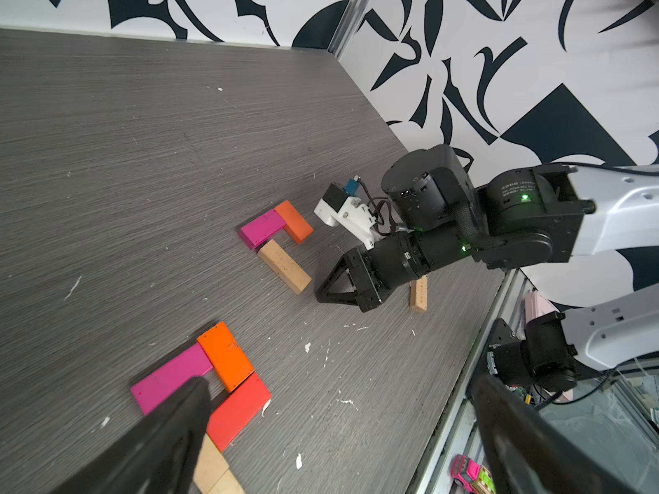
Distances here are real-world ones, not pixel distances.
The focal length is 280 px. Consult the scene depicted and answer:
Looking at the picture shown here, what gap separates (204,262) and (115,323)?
0.324 ft

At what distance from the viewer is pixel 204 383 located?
0.321 feet

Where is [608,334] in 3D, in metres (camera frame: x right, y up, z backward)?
(0.347, -0.102, -0.339)

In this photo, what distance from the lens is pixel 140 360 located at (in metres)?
0.266

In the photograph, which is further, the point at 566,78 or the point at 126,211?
the point at 566,78

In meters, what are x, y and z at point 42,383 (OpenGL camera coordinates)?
(-0.230, -0.102, -0.231)

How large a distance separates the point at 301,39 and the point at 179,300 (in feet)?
2.188

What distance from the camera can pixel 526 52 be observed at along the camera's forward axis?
0.534m

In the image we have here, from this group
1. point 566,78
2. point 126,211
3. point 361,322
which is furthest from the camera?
point 566,78

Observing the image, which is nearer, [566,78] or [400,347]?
[400,347]

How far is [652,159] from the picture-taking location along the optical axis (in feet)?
1.589

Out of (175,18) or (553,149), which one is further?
(553,149)

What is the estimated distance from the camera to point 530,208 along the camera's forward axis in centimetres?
22.9

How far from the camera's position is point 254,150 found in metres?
0.454

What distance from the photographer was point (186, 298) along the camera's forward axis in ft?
1.009

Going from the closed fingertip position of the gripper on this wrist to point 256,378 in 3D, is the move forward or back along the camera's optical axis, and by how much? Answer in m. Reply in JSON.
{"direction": "forward", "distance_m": 0.195}

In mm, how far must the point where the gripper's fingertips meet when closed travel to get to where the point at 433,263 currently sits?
225

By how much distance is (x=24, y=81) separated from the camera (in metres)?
0.329

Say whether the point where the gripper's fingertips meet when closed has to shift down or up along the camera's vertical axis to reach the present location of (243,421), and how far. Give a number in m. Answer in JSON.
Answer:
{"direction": "down", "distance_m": 0.109}

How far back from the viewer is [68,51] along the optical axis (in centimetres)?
37.5

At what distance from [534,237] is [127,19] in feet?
2.047

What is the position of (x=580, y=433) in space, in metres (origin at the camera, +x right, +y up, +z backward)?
(0.467, -0.326, -0.515)

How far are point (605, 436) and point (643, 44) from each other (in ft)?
2.239

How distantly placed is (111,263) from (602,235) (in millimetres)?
457

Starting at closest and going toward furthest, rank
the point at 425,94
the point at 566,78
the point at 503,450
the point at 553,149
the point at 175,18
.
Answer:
the point at 503,450, the point at 175,18, the point at 566,78, the point at 553,149, the point at 425,94

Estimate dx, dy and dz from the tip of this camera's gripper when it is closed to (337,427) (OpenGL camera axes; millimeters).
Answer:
(7, -146, -227)

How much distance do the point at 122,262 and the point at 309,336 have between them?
22.1cm
